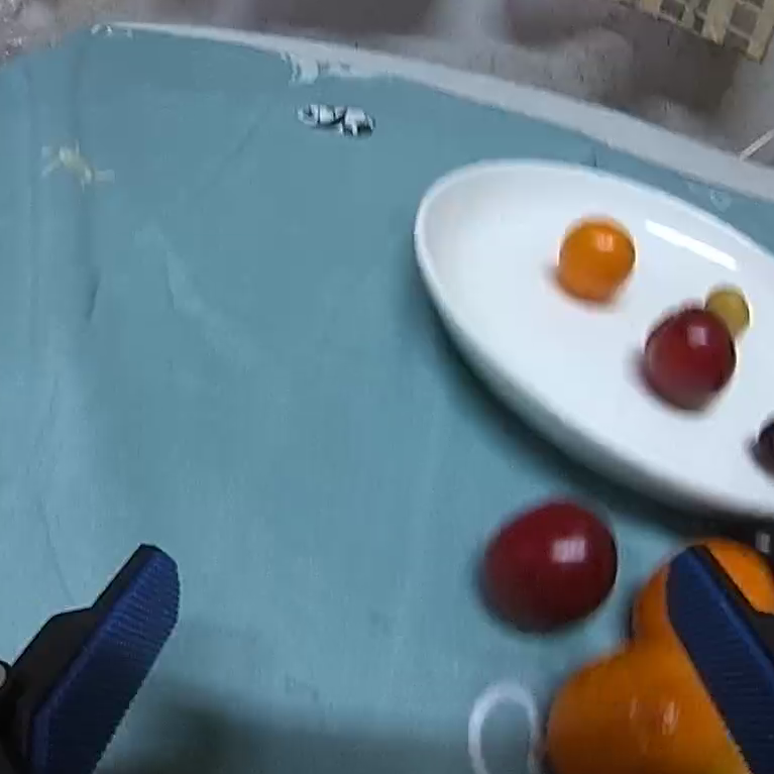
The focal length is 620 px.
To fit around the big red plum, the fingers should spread 4.1 centimeters.
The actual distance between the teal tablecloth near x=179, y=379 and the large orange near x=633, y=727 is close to 17.9 centimeters.
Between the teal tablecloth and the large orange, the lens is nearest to the large orange.
